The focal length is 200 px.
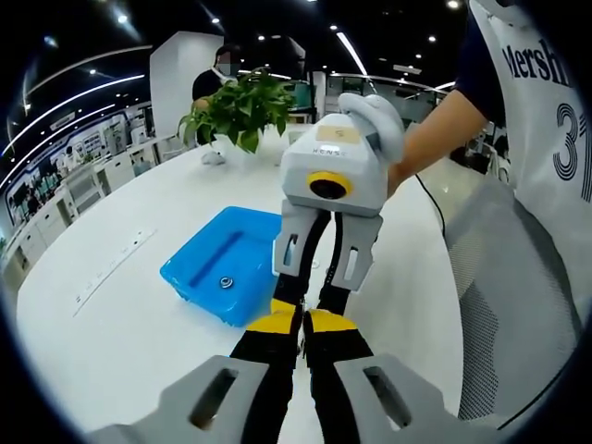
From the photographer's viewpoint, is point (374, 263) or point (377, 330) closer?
point (377, 330)

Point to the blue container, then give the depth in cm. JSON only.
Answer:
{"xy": [190, 268], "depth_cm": 23.8}

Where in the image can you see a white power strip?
(110, 268)

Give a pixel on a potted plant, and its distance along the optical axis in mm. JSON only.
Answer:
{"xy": [241, 106], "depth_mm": 449}

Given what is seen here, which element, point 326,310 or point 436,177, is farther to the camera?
point 436,177

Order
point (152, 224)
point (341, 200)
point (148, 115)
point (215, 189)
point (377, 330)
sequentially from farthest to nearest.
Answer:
point (148, 115) → point (215, 189) → point (152, 224) → point (377, 330) → point (341, 200)

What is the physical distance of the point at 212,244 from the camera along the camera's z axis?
0.915 feet

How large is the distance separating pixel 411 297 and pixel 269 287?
7.54 inches

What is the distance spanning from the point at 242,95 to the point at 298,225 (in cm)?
49.5

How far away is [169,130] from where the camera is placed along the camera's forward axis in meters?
2.651

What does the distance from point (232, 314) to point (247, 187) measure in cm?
38.1

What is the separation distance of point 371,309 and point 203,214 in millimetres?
371

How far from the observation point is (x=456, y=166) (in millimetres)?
3451

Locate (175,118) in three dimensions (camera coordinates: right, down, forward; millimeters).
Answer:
(-2184, -1820, 2559)

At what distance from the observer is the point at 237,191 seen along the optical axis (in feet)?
1.568

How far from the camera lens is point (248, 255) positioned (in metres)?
0.289

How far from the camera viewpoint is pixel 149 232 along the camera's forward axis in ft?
1.107

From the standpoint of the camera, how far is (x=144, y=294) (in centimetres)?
21.3

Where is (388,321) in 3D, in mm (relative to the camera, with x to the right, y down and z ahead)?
(105, 118, 193)

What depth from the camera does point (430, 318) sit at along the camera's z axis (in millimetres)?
184
